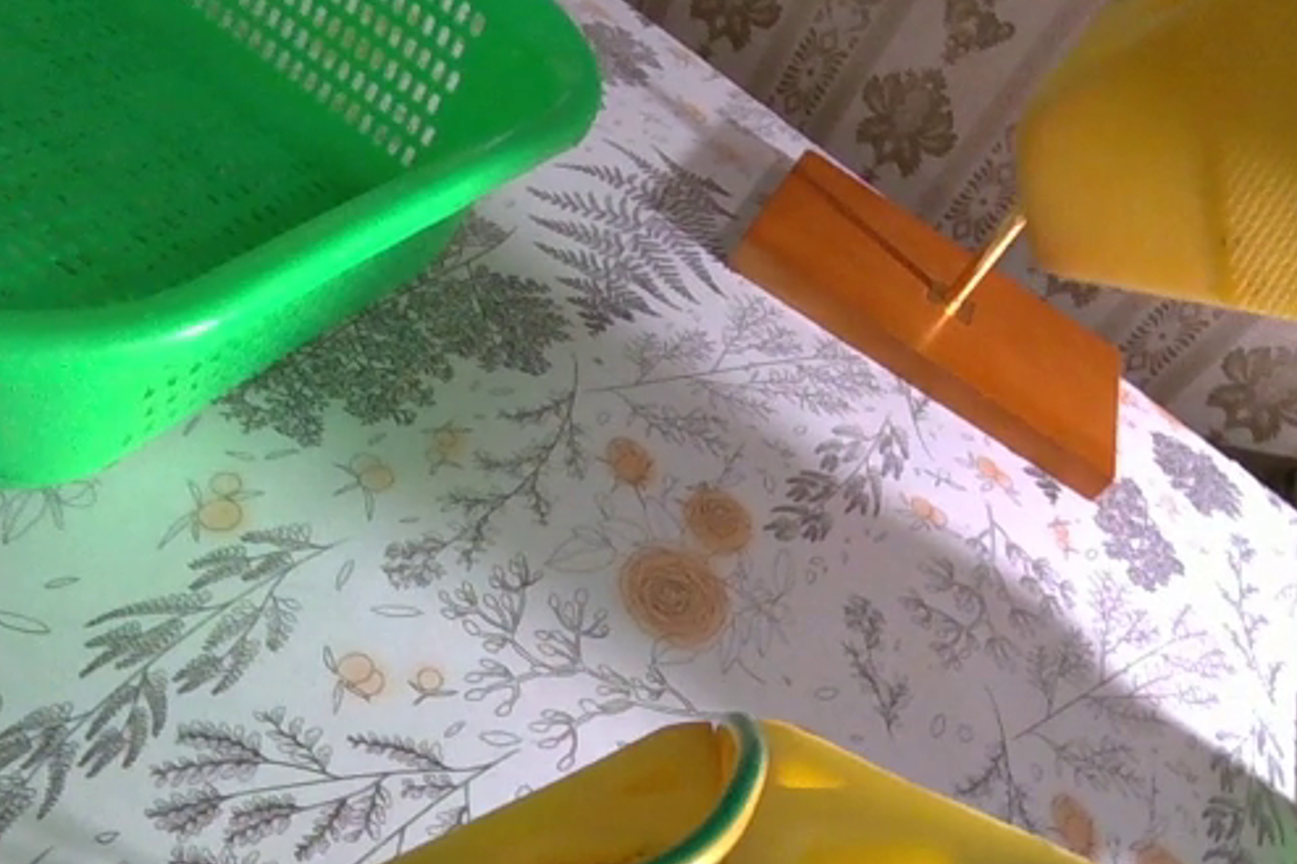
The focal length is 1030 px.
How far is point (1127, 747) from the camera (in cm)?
39.4
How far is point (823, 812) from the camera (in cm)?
7.4
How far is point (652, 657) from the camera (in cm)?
32.3
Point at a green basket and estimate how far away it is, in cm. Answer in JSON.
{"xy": [195, 82], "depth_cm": 39.5}
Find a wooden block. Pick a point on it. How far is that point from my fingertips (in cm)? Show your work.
Where the fingertips would meet: at (729, 780), depth ≈ 9.4 cm
Wooden block: at (833, 248), depth ≈ 50.9 cm
Forward = object depth − fingertip depth = 50.9 − 9.4 = 41.5 cm
Right of the fingertips ≈ 6.0 cm
Down from the fingertips ≈ -11.3 cm
Straight-line distance = √(forward² + right² + down²) = √(41.5² + 6.0² + (-11.3)²) = 43.4 cm
